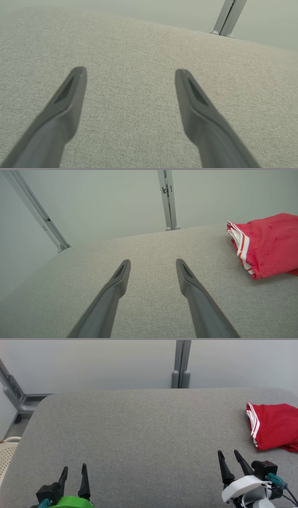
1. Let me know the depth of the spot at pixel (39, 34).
roughly 37.4 cm
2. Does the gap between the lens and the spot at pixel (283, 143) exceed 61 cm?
no
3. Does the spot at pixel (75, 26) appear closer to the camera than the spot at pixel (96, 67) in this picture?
no
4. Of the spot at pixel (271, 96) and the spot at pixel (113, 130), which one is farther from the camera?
the spot at pixel (271, 96)
